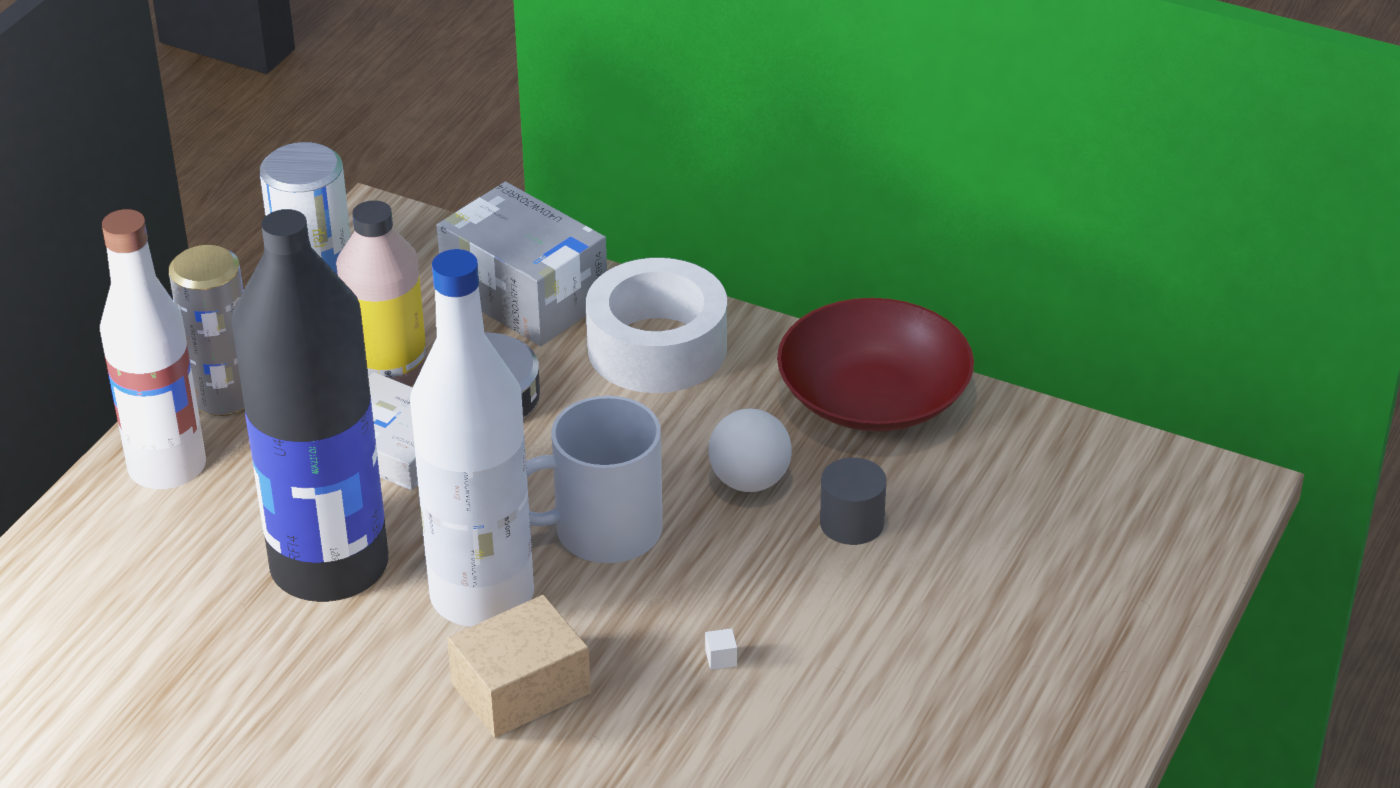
(1) What's the distance from my viewpoint to the bottle at (x=148, y=363)?
(a) 2.2 ft
(b) 6.5 ft
(c) 1.3 ft
(d) 3.8 ft
Solution: (b) 6.5 ft
(2) depth from camera for the cylinder at (x=853, y=501)
(a) 9.8 ft
(b) 6.5 ft
(c) 14.7 ft
(d) 4.3 ft
Solution: (b) 6.5 ft
(3) From the camera, how far is pixel (x=1285, y=465)?
(a) 15.0 ft
(b) 8.1 ft
Solution: (b) 8.1 ft
(4) What is the distance between the camera and the bowl at (x=875, y=363)?
(a) 31.1 ft
(b) 7.1 ft
(c) 14.9 ft
(d) 65.1 ft
Solution: (b) 7.1 ft
